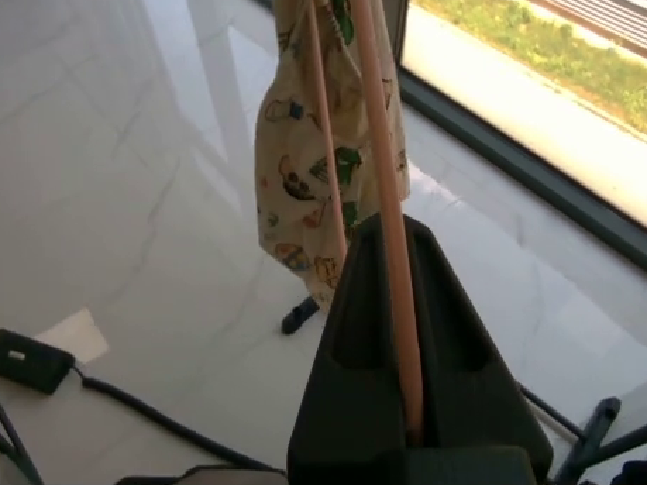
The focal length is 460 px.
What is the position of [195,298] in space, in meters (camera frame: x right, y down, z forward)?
(-0.263, 0.115, 0.958)

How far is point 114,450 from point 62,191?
0.631 m

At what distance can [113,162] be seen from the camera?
1.151 meters

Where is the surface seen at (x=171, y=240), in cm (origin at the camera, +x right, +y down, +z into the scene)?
(-33.4, -0.5, 102.6)

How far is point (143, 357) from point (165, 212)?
327 mm

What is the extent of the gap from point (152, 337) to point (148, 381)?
8.5 cm

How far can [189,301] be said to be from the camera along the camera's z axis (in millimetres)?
956

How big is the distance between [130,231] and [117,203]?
8.7 cm

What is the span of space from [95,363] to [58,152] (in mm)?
577

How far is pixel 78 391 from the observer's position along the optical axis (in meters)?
0.913

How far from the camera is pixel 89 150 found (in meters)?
1.175

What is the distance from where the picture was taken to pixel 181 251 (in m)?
1.011

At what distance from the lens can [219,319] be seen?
0.928 meters

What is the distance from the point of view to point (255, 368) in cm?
87.6

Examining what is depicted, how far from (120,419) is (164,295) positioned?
0.813ft

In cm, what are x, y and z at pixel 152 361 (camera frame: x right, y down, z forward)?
(-33.2, 23.3, 90.9)

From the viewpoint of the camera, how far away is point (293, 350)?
0.880 m

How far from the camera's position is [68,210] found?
1.108 metres
